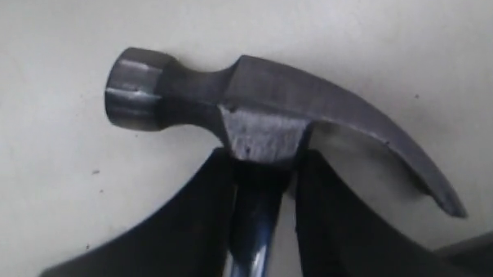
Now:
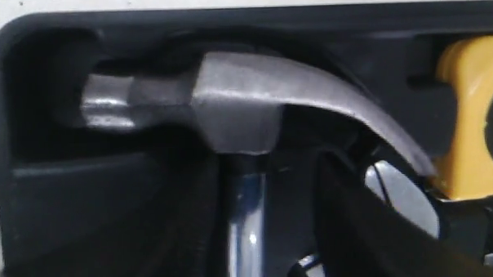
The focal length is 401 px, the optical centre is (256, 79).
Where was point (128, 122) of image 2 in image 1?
moved
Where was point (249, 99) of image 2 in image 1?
moved
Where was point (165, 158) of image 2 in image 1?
on the gripper
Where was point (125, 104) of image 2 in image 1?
moved
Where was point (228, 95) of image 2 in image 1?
moved
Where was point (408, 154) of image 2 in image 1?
moved
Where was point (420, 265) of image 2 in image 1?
on the gripper
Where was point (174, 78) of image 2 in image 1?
moved
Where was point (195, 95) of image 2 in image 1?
moved
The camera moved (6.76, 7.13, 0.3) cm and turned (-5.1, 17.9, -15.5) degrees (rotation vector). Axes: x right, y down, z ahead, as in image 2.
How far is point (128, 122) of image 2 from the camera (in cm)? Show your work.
Same point in image 1: it moved, so can't triangulate
Estimated depth ≈ 10.7 cm
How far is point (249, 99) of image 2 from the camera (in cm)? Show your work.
Same point in image 1: it moved, so can't triangulate
Estimated depth ≈ 9.9 cm
